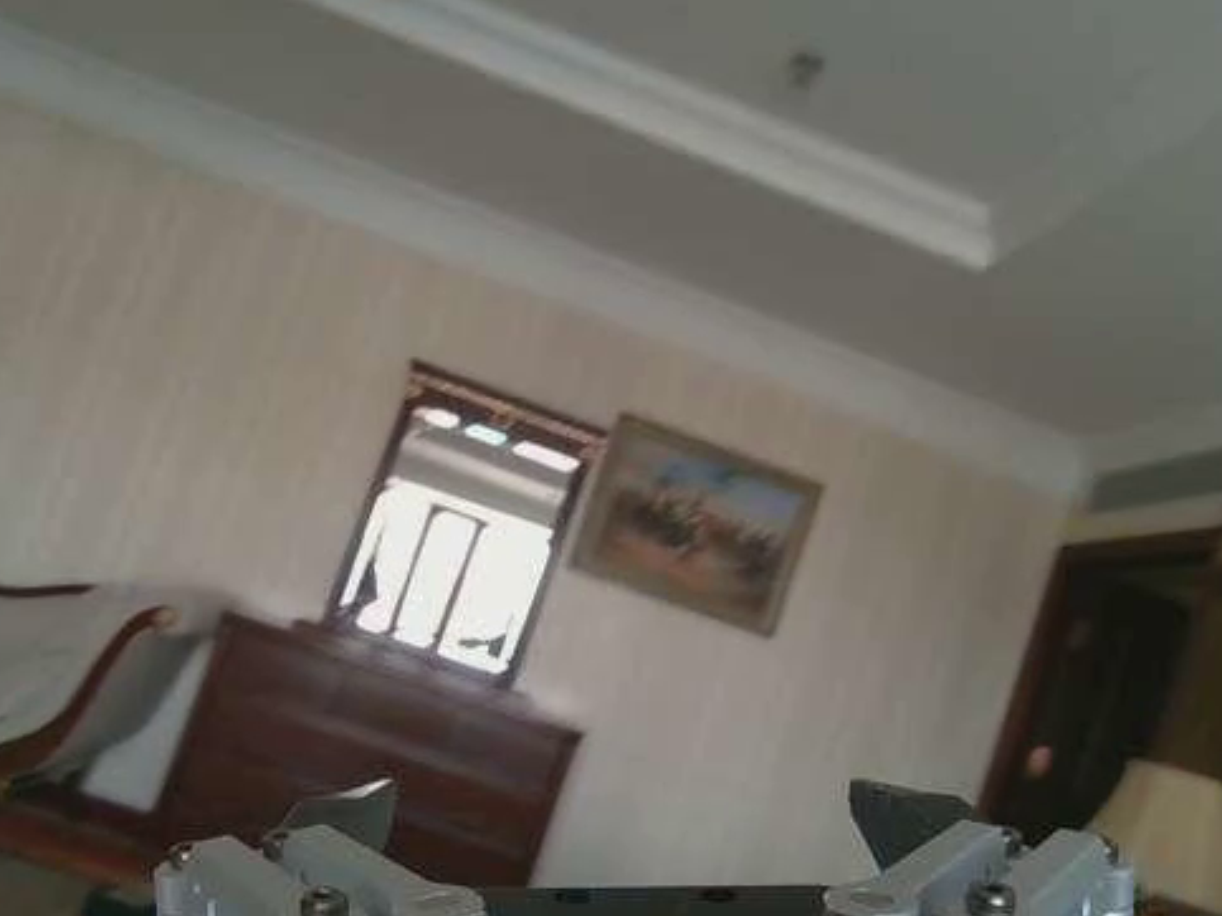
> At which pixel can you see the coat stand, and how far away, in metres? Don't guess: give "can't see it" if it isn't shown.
can't see it
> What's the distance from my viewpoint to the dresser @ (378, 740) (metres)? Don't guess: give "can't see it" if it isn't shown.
2.95 m
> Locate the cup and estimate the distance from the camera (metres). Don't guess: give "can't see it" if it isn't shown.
can't see it
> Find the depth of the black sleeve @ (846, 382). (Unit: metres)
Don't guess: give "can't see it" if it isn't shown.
can't see it
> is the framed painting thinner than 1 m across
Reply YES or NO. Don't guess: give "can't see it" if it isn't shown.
YES
